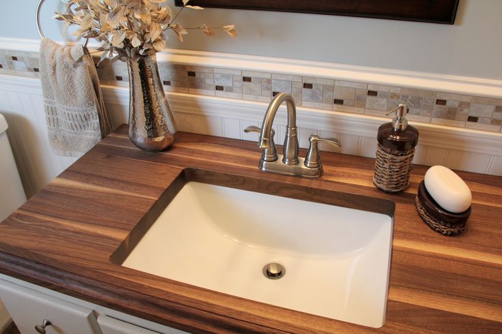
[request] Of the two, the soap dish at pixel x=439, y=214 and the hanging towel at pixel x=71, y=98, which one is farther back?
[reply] The hanging towel.
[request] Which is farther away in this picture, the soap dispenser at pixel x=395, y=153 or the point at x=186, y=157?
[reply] The point at x=186, y=157.
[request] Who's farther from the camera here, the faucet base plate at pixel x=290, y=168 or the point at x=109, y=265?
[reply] The faucet base plate at pixel x=290, y=168.
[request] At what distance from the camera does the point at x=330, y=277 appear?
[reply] 1.5 m.
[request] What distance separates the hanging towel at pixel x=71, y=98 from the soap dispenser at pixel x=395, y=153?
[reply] 0.8 m.
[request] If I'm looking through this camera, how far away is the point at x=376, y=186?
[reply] 1.5 m.
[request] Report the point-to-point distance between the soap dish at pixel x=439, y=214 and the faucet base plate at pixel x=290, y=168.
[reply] 0.4 m.
